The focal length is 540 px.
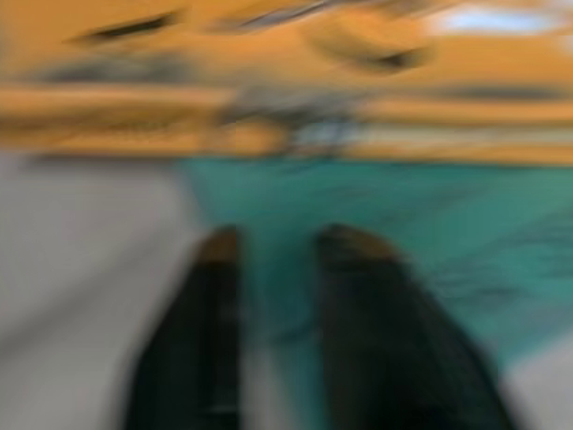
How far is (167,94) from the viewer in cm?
14.6

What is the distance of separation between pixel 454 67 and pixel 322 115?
0.04 meters

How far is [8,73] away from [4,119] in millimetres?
14

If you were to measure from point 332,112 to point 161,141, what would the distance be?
52mm

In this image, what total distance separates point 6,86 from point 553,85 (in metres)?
0.16

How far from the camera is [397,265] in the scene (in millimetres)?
85

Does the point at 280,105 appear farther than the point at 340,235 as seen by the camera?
Yes

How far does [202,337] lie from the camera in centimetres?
6.9

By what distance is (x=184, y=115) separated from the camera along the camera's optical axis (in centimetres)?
15.2

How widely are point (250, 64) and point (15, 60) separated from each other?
2.66 inches

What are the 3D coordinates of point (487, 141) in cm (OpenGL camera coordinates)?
(6.1, 2.3, -16.9)

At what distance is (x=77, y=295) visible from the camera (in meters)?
0.16

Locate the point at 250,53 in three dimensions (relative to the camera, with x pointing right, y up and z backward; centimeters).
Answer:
(-1.0, 4.7, -15.4)

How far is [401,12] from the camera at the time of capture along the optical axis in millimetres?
168

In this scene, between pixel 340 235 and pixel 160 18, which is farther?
pixel 160 18

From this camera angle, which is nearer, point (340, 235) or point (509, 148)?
point (340, 235)

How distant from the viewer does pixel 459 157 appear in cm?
17.4

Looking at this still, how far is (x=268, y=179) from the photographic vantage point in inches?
6.51

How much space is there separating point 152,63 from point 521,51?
110mm

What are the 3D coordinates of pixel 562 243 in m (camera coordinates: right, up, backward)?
(0.080, -0.008, -0.165)

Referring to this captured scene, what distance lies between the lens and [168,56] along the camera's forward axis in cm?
15.0
